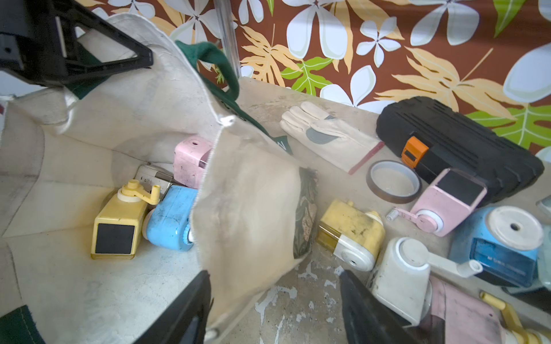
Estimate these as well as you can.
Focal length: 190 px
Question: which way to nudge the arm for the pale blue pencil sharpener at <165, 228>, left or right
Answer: Hmm, left.

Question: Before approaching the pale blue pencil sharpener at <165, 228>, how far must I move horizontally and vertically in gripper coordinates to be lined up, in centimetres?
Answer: The alignment correction needed for the pale blue pencil sharpener at <165, 228> in the tool frame is 15.0 cm to the left and 9.4 cm down.

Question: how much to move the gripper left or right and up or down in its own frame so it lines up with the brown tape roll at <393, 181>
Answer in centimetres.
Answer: To line the gripper up with the brown tape roll at <393, 181> in its own frame, it should move 22.9 cm to the right and 9.6 cm down.

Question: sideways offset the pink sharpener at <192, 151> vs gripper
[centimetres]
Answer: Close to 12.7 cm to the left.

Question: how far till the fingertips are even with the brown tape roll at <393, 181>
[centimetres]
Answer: About 26.9 cm along the axis.

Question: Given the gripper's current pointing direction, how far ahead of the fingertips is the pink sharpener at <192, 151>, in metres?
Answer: That'd be 0.212 m.

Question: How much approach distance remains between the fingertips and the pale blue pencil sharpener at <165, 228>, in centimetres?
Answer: The pale blue pencil sharpener at <165, 228> is 13.9 cm ahead.

